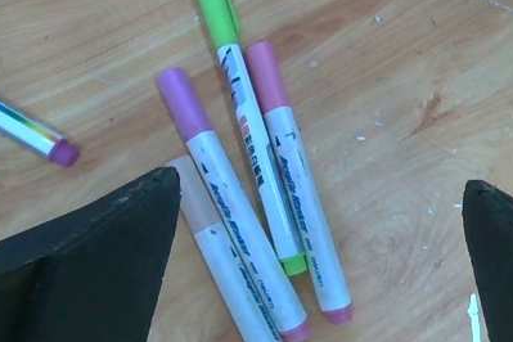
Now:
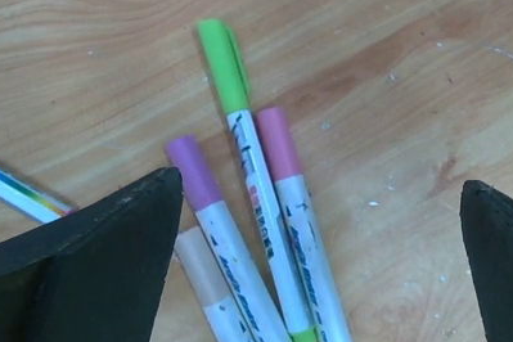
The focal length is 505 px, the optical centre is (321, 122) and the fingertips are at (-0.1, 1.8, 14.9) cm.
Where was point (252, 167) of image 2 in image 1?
[242, 97]
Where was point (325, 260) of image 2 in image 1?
[315, 189]
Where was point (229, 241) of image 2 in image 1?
[220, 167]
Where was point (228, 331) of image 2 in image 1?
[218, 255]
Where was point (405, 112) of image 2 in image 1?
[391, 52]
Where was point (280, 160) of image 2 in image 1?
[269, 92]
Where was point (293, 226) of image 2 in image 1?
[282, 155]
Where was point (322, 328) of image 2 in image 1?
[312, 254]
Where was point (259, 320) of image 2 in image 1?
[249, 245]
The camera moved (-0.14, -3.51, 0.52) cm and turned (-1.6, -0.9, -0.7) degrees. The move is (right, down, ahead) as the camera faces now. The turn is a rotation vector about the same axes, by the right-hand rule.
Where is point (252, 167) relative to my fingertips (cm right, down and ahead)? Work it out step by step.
In image 1: (242, 97)
Lens distortion: small
Without the rotation = (242, 97) rotated by (1.6, 0.9, 0.7) degrees = (250, 82)
Disparity in y = 82 - 167 = -85 px
Pixels from centre = 82 - 122 = -40 px
Depth = (focal length * move down - pixels from centre * move ahead) / disparity = (505 * (-3.51) - (-40) * 0.52) / (-85) = (-1772.55 - (-20.8)) / (-85) = -1751.75 / (-85) = 20.6 cm
Right of the camera = (x - centre x) * depth / focal length = (252 - 321) * 20.6 / 505 = -2.8 cm
Down from the camera = (y - centre y) * depth / focal length = (167 - 122) * 20.6 / 505 = 1.8 cm
From the fingertips = (right, down, depth) - fingertips = (-2.8, 1.8, 20.6) - (-0.1, 1.8, 14.9) = (-2.7, 0.0, 5.7) cm
Is that point where the fingertips would close? no
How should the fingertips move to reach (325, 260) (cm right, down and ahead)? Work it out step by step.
In image 1: (315, 189)
Lens distortion: small
Without the rotation = (315, 189) rotated by (1.6, 0.9, 0.7) degrees = (322, 175)
Disparity in y = 175 - 260 = -85 px
Pixels from centre = 175 - 122 = 53 px
Depth = (focal length * move down - pixels from centre * move ahead) / disparity = (505 * (-3.51) - 53 * 0.52) / (-85) = (-1772.55 - 27.56) / (-85) = -1800.11 / (-85) = 21.2 cm
Right of the camera = (x - centre x) * depth / focal length = (325 - 321) * 21.2 / 505 = 0.2 cm
Down from the camera = (y - centre y) * depth / focal length = (260 - 122) * 21.2 / 505 = 5.8 cm
From the fingertips = (right, down, depth) - fingertips = (0.2, 5.8, 21.2) - (-0.1, 1.8, 14.9) = (0.3, 4.0, 6.3) cm
Is that point where the fingertips would close? no
